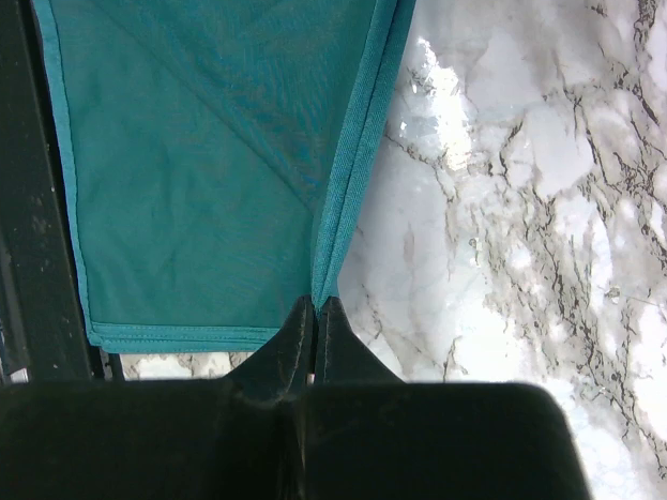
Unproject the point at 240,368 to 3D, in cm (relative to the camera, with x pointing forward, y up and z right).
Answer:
(8.4, -2.4, -1.9)

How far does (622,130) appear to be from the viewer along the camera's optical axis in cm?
19.3

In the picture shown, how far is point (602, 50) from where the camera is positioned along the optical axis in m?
0.192

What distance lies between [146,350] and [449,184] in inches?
7.72

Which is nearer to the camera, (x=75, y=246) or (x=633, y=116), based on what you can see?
(x=633, y=116)

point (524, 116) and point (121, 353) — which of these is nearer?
point (524, 116)

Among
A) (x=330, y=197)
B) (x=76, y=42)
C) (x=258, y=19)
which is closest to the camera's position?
(x=330, y=197)

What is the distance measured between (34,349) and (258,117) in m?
0.206

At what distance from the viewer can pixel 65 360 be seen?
26.3 cm

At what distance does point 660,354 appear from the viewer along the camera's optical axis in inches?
7.80

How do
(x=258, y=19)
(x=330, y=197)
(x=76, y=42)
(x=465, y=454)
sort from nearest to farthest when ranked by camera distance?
1. (x=465, y=454)
2. (x=330, y=197)
3. (x=258, y=19)
4. (x=76, y=42)

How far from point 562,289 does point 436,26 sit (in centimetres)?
14.4

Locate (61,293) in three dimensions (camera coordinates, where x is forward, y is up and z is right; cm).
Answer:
(25.9, -2.7, -16.8)

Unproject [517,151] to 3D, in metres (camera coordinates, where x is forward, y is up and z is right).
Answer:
(0.203, 0.048, 0.090)

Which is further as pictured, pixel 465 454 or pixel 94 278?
pixel 94 278

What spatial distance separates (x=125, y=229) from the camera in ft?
0.803

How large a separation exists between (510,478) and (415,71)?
210 mm

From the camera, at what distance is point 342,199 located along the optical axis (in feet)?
0.495

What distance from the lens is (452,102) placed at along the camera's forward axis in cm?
20.7

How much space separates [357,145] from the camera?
0.154 meters

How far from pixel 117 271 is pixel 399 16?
0.670 feet

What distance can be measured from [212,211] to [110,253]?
0.231 feet

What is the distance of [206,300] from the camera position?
239 millimetres
